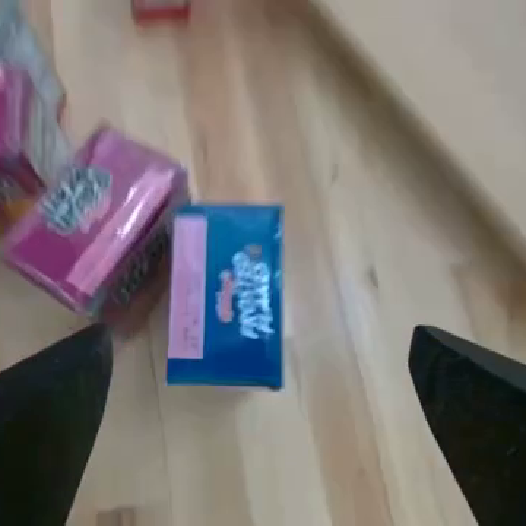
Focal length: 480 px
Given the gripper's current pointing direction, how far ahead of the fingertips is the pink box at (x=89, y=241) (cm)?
7.0 cm
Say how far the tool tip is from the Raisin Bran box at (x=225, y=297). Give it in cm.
7.3 cm
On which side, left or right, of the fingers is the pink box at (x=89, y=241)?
left
